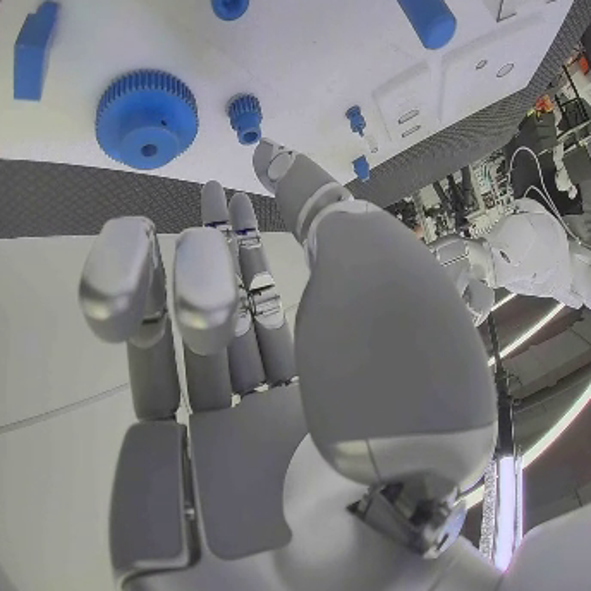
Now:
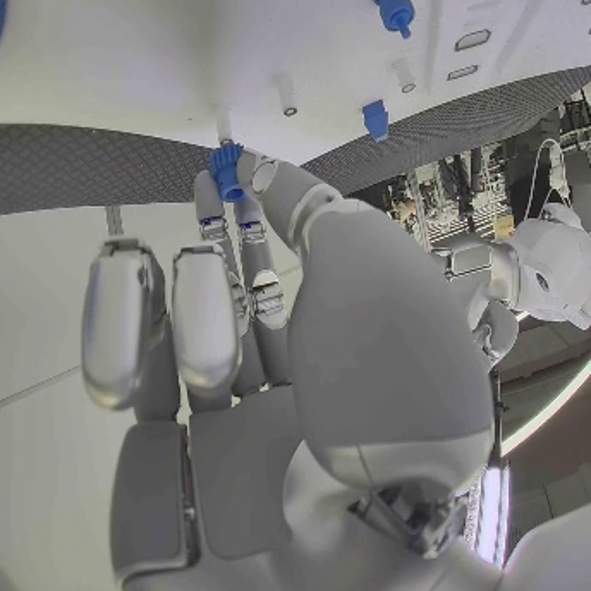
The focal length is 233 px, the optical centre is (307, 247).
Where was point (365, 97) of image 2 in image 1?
[351, 153]
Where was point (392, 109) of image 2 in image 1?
[370, 160]
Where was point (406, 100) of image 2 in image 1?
[377, 155]
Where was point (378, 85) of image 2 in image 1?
[357, 148]
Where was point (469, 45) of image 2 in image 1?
[408, 118]
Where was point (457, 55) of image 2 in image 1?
[402, 125]
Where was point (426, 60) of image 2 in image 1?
[384, 130]
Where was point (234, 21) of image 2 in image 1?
[281, 137]
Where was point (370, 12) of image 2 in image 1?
[344, 121]
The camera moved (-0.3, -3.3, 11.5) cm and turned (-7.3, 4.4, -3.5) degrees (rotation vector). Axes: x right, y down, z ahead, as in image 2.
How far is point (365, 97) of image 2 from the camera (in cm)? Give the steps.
In image 1: (351, 153)
Lens distortion: too large to triangulate
Estimated depth ≈ 17.1 cm
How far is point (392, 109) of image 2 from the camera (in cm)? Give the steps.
In image 1: (370, 160)
Lens distortion: too large to triangulate
Estimated depth ≈ 20.3 cm
